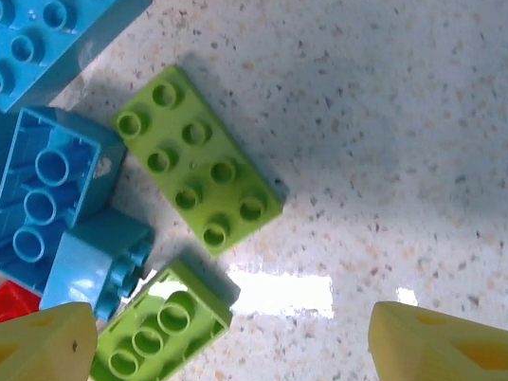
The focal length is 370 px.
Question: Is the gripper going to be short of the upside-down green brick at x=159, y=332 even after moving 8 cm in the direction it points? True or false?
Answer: False

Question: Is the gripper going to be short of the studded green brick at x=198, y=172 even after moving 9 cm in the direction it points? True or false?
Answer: False

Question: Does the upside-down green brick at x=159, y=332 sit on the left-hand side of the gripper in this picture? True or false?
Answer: True

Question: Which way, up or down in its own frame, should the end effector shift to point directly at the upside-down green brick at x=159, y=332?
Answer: Move the gripper down.

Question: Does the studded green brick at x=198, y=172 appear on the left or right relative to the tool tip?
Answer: I'm going with left.

